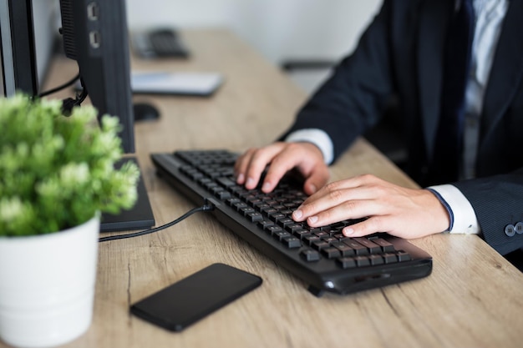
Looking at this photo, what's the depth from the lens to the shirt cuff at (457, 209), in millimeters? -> approx. 1352mm
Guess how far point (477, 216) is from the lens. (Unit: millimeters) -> approx. 1358mm
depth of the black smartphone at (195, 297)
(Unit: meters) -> approx. 1.166m
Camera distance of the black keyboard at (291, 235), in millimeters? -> approx. 1237mm
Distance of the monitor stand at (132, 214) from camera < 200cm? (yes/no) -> yes
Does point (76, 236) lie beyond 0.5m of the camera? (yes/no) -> yes
